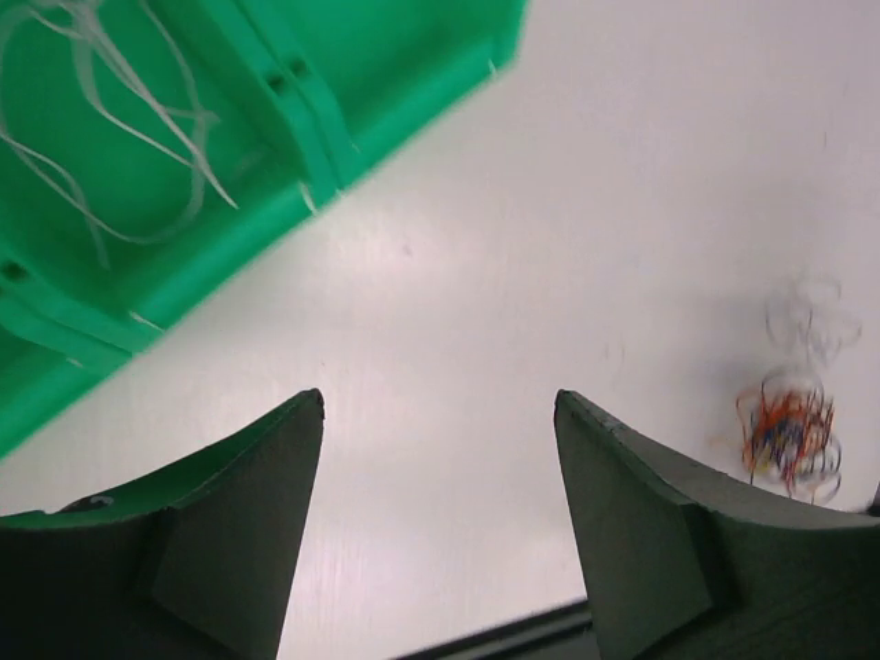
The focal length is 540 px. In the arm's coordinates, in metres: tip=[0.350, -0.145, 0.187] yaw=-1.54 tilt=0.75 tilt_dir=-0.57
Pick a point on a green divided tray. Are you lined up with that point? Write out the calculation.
Green divided tray: pixel (175, 131)
Going straight down, the gripper lands at: (294, 292)
Error right in the picture ≈ -0.050 m
Error up in the picture ≈ 0.082 m
Picture right, in the arm's axes = (cos(yaw), sin(yaw)) = (cos(-1.54), sin(-1.54)) = (0.031, -1.000)
Picture up, in the arm's axes = (-sin(yaw), cos(yaw)) = (1.000, 0.031)
Move = error right × picture right + error up × picture up = -0.050 × (0.031, -1.000) + 0.082 × (1.000, 0.031) = (0.080, 0.053) m
Goal = tip + move = (0.350, -0.145) + (0.080, 0.053) = (0.430, -0.092) m
Distance to move = √(0.080² + 0.053²) = 0.096 m
Lined up (within 0.02 m)? 0.096 ≥ 0.02, so no
